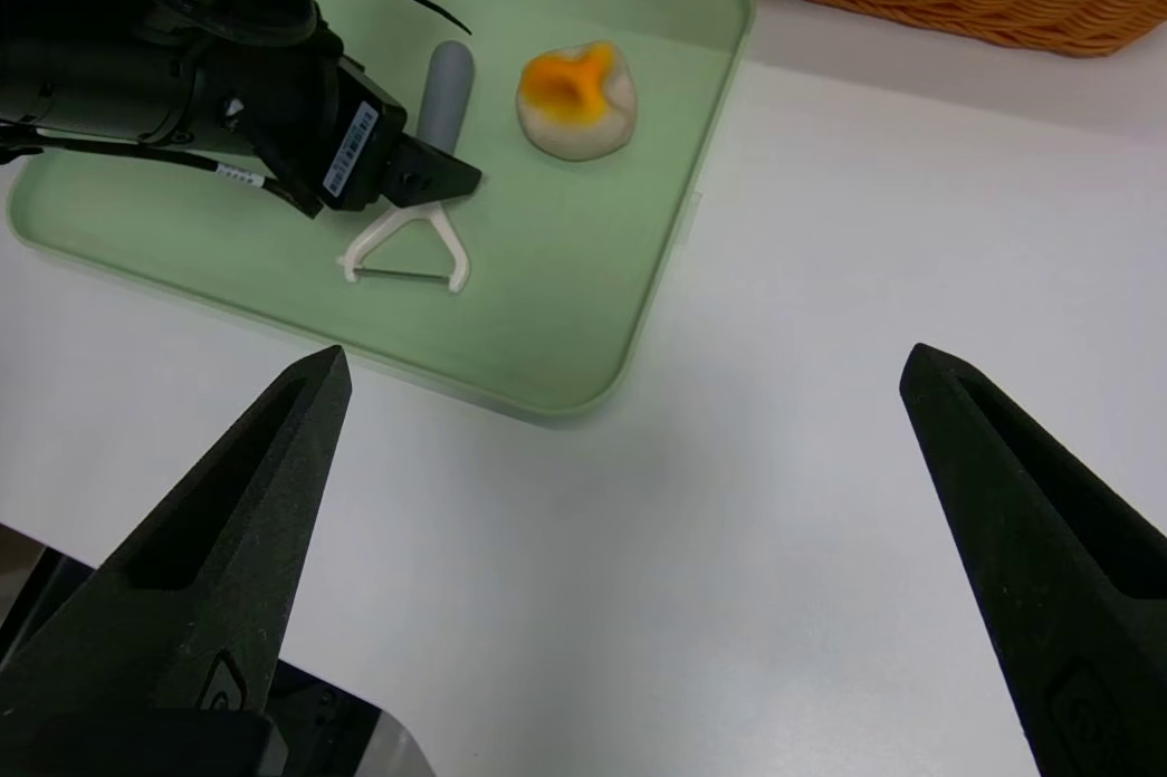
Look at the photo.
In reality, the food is 2.3 in wide.
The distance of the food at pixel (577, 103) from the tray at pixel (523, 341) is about 4.6 in.
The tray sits 14.0 in from the camera.
